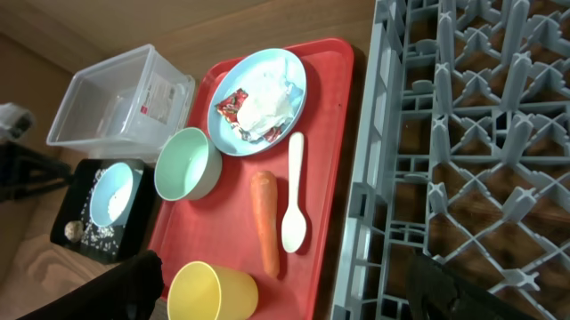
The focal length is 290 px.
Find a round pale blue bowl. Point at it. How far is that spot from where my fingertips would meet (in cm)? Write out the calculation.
Where the fingertips would meet: at (281, 265), depth ≈ 9.5 cm
Round pale blue bowl: at (232, 146), depth ≈ 45.4 cm
Forward = object depth − fingertip depth = 45.4 − 9.5 = 35.9 cm
Right of the fingertips ≈ -7.7 cm
Down from the fingertips ≈ -5.5 cm
Total distance = √(forward² + right² + down²) = √(35.9² + (-7.7)² + (-5.5)²) = 37.1 cm
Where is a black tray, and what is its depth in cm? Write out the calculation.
Location: (109, 244)
Edges: (88, 257), (128, 159)
Size in the image = √((128 − 88)² + (257 − 159)²) = 106 px
Actual size ≈ 20.7 cm
Depth = focal length × actual size ÷ size in the image = 290 × 20.7 ÷ 106 = 56.6 cm
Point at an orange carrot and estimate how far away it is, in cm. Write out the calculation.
Location: (264, 181)
Edges: (263, 172), (266, 273)
Size in the image = √((266 − 263)² + (273 − 172)²) = 101 px
Actual size ≈ 12.2 cm
Depth = focal length × actual size ÷ size in the image = 290 × 12.2 ÷ 101 = 35.0 cm
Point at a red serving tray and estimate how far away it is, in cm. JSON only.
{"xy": [205, 228], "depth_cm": 43.3}
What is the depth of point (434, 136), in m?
0.238
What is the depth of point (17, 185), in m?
0.371
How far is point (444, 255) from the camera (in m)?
0.267
